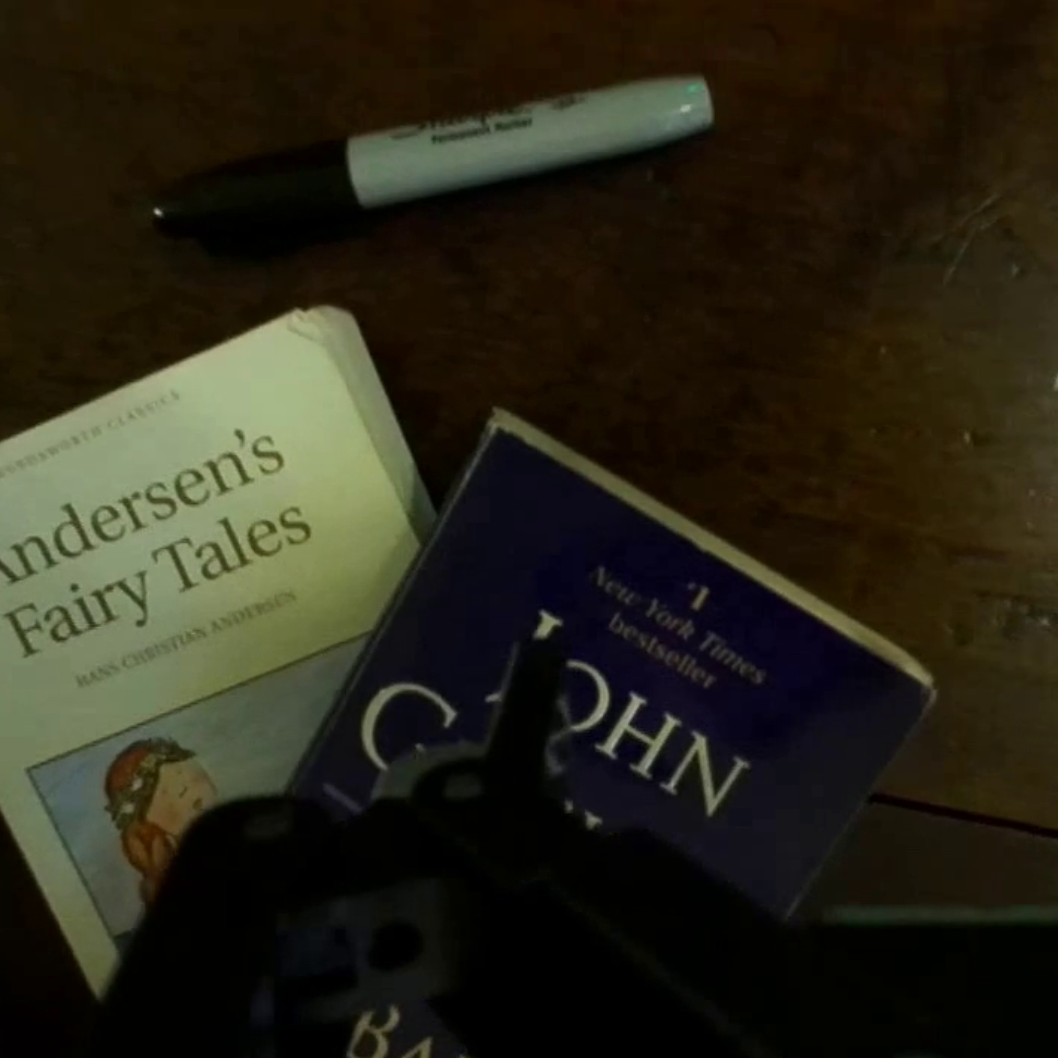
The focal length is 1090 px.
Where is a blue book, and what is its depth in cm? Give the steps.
Position in the image: (746, 700)
Edges: (394, 597), (835, 842)
Size in pixels = √((835 − 394)² + (842 − 597)²) = 504 px
Real size ≈ 10.6 cm
Distance = focal length × real size ÷ size in pixels = 1090 × 10.6 ÷ 504 = 22.9 cm
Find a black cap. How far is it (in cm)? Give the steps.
Position in the image: (281, 196)
Edges: (156, 225), (352, 183)
Size in pixels = √((352 − 156)² + (225 − 183)²) = 200 px
Real size ≈ 5.2 cm
Distance = focal length × real size ÷ size in pixels = 1090 × 5.2 ÷ 200 = 28.3 cm
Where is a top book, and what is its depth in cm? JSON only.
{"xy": [142, 566], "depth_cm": 26.4}
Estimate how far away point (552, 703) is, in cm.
13.8
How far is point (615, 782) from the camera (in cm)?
23.0
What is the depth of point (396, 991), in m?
0.116
